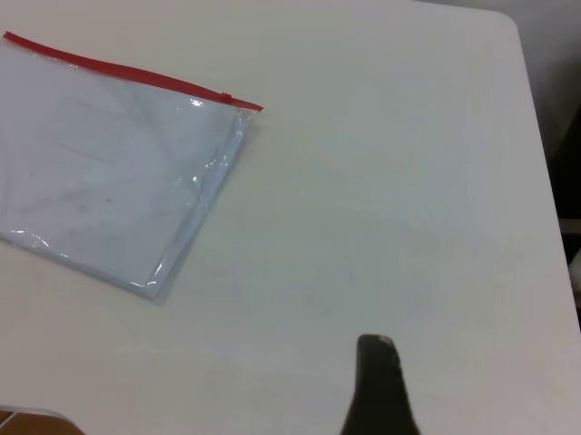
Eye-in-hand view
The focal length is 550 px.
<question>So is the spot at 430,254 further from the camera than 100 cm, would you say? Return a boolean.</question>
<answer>false</answer>
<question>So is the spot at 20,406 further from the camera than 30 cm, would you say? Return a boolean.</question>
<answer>true</answer>
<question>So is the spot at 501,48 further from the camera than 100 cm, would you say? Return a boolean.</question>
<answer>false</answer>
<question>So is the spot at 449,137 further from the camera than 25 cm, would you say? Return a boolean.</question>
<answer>true</answer>
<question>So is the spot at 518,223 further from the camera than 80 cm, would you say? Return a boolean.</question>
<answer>false</answer>
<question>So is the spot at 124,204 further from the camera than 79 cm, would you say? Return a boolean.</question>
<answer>false</answer>
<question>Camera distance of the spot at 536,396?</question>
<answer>46.5 cm</answer>
